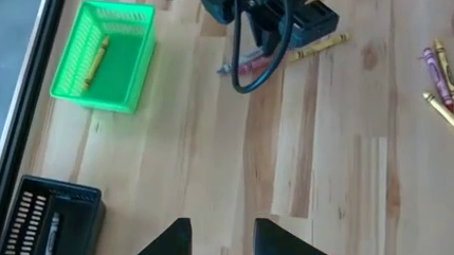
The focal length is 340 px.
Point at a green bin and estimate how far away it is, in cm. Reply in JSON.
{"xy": [121, 20], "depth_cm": 49.3}
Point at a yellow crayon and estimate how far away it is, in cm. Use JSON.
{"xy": [436, 104], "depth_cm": 42.0}
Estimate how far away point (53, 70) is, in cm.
52.8
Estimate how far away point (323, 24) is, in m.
0.35
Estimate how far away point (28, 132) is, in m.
0.51
